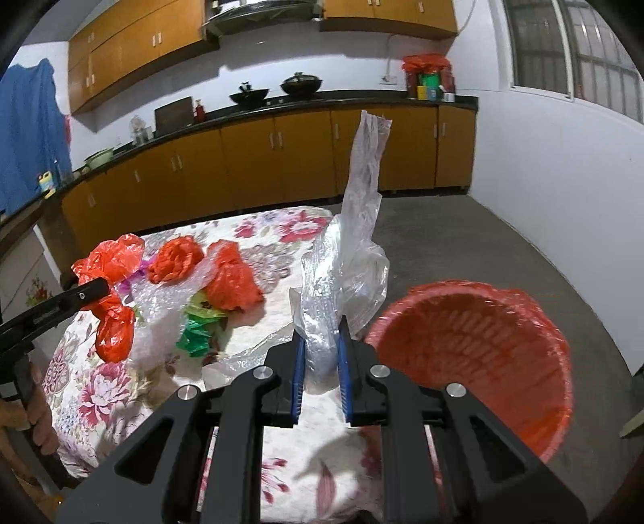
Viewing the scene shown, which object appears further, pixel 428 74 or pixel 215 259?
pixel 428 74

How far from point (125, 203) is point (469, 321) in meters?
2.35

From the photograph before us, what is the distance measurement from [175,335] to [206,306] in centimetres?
5.9

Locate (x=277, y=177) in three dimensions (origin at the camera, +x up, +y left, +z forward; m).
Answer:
(0.593, 0.308, 1.667)

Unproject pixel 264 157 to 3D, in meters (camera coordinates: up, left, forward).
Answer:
(0.715, 0.393, 1.570)

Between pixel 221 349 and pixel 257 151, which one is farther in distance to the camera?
pixel 257 151

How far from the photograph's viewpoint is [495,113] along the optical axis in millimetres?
1210

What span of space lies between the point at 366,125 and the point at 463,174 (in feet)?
6.86

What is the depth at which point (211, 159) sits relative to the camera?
1.52 meters

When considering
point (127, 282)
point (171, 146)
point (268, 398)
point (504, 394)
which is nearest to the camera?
point (268, 398)

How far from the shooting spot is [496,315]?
289 mm

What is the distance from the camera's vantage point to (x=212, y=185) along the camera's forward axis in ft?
5.37

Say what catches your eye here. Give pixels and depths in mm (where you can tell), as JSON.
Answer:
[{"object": "red bin", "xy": [475, 363], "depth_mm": 337}, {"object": "clear bag", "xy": [350, 262]}]

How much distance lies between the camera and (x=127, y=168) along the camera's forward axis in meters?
1.43

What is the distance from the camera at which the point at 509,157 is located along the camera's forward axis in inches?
48.42

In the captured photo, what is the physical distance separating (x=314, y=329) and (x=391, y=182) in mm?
1845

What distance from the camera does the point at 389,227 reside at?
4.860ft

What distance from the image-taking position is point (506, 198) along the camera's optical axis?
4.493 feet
